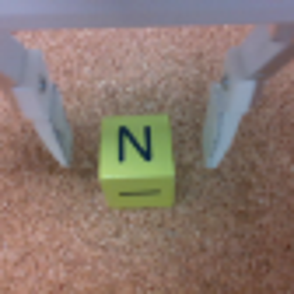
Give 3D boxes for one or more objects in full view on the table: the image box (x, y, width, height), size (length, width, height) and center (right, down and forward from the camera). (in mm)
1. yellow-green cube: [98, 116, 77, 90]; [34, 34, 37]; [-4, 9, 184] mm

